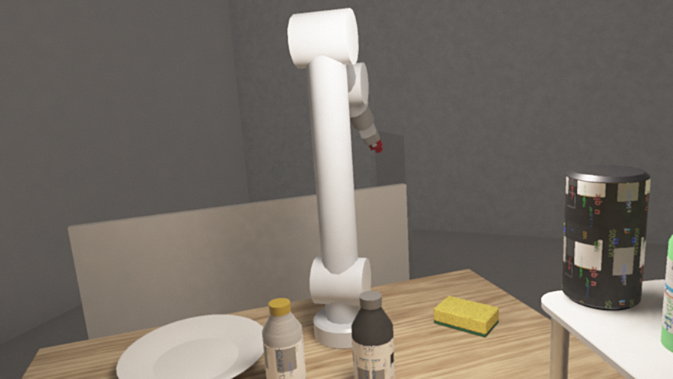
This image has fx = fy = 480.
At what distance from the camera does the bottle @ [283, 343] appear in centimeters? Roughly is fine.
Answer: 65
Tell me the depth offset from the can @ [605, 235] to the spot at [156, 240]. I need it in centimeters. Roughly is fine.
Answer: 80
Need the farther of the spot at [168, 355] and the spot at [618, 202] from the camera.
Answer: spot at [168, 355]
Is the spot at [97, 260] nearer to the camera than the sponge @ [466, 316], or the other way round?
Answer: sponge @ [466, 316]
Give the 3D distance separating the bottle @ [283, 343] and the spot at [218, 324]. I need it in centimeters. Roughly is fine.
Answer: 26
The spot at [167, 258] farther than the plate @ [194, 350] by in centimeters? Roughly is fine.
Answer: 43
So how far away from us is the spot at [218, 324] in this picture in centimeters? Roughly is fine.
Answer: 86
